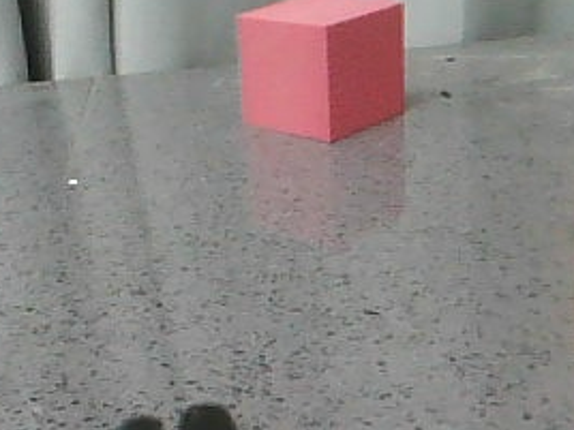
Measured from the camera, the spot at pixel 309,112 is 53.7 centimeters away.
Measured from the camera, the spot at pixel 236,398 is 32.0 centimeters away.
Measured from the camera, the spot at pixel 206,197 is 47.6 centimeters away.
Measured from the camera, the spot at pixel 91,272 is 40.7 centimeters away.
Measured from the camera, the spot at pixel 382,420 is 30.7 centimeters away.
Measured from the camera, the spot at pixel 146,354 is 34.7 centimeters away.
